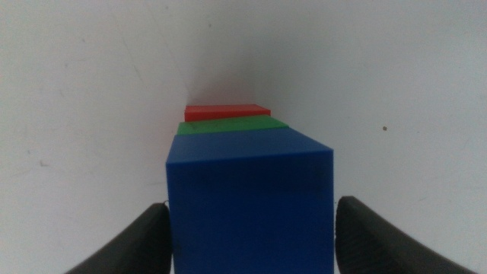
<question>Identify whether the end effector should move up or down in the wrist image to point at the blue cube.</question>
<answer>up</answer>
